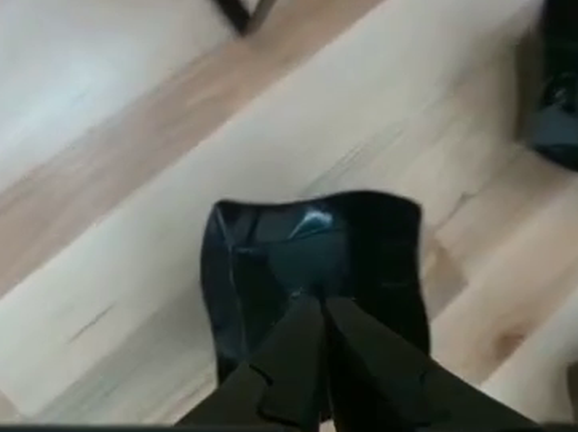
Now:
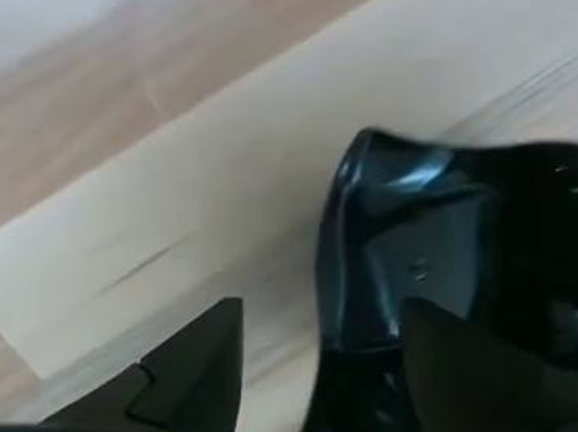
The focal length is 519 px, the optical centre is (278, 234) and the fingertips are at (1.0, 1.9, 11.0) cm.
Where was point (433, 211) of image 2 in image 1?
[288, 250]
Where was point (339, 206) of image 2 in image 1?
[226, 257]
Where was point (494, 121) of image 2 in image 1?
[328, 186]
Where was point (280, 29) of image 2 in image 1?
[170, 148]
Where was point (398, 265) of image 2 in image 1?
[275, 290]
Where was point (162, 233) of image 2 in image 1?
[105, 295]
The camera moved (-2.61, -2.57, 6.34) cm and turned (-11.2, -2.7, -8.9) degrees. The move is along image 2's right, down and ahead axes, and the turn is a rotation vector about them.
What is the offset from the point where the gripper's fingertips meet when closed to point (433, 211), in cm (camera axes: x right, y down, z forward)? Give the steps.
In image 1: (288, 250)
Lens distortion: small
With the camera's turn undone = (288, 250) rotated by (11.2, 2.7, 8.9) degrees = (318, 151)
Shift in x = 318 − 433 = -115 px
Pixels from centre = 318 − 278 = 40 px
Depth = (focal length × move right − pixels from centre × move ahead) / shift = (519 × (-2.61) − 40 × 6.34) / (-115) = (-1354.59 − 253.6) / (-115) = -1608.19 / (-115) = 14.0 cm
Right of the camera = (x − centre x) × depth / focal length = (433 − 278) × 14.0 / 519 = 4.2 cm
Down from the camera = (y − centre y) × depth / focal length = (211 − 234) × 14.0 / 519 = -0.6 cm
From the fingertips = (right, down, depth) − fingertips = (4.2, -0.6, 14.0) − (1.0, 1.9, 11.0) = (3.2, -2.5, 3.0) cm
Between the fingers? no
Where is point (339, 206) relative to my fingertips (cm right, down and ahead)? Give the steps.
In image 1: (226, 257)
Lens distortion: small
With the camera's turn undone = (226, 257) rotated by (11.2, 2.7, 8.9) degrees = (255, 149)
Shift in x = 255 − 339 = -84 px
Pixels from centre = 255 − 278 = -23 px
Depth = (focal length × move right − pixels from centre × move ahead) / shift = (519 × (-2.61) − (-23) × 6.34) / (-84) = (-1354.59 − (-145.82)) / (-84) = -1208.77 / (-84) = 14.4 cm
Right of the camera = (x − centre x) × depth / focal length = (339 − 278) × 14.4 / 519 = 1.7 cm
Down from the camera = (y − centre y) × depth / focal length = (206 − 234) × 14.4 / 519 = -0.8 cm
From the fingertips = (right, down, depth) − fingertips = (1.7, -0.8, 14.4) − (1.0, 1.9, 11.0) = (0.7, -2.7, 3.4) cm
Between the fingers? no
